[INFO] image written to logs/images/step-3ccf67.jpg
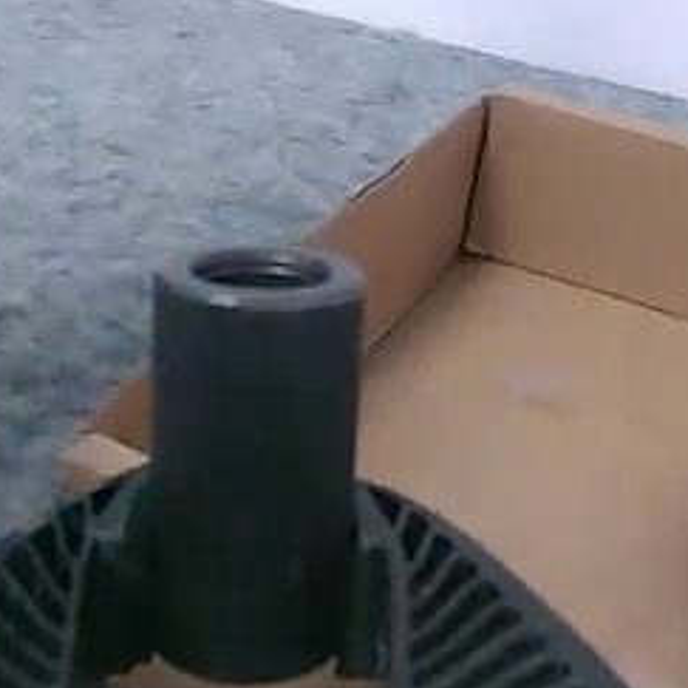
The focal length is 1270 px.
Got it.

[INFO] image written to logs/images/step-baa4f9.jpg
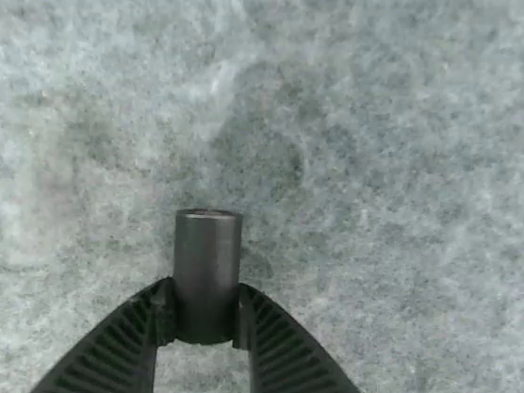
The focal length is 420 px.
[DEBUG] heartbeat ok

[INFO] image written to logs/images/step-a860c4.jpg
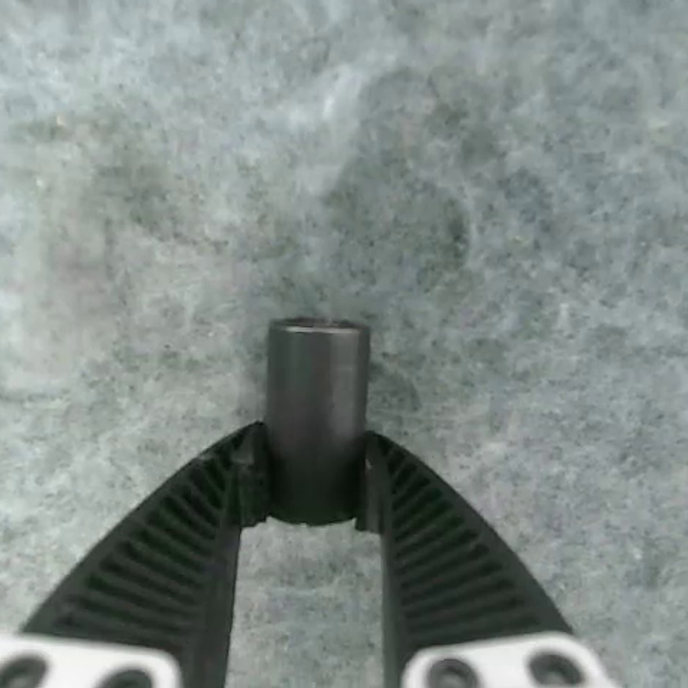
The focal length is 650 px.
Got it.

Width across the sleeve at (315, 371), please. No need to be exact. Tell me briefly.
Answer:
19 millimetres
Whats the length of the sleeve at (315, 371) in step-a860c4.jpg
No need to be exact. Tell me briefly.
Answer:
Somewhere around 37 millimetres.
